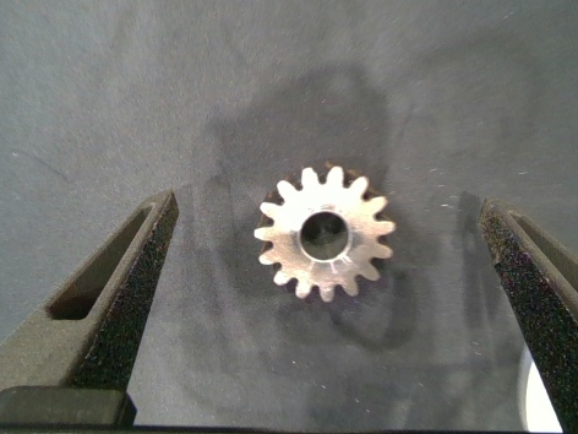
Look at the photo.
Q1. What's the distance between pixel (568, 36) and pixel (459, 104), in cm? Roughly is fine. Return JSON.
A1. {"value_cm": 4}

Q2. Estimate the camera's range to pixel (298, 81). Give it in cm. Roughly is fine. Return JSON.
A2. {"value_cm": 14}

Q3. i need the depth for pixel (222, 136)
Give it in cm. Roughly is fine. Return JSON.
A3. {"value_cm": 14}

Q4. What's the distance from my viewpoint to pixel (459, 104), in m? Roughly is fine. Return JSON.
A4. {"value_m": 0.14}

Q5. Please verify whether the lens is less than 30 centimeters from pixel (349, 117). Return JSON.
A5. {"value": true}

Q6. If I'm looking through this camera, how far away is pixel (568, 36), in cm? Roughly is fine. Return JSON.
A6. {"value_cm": 13}

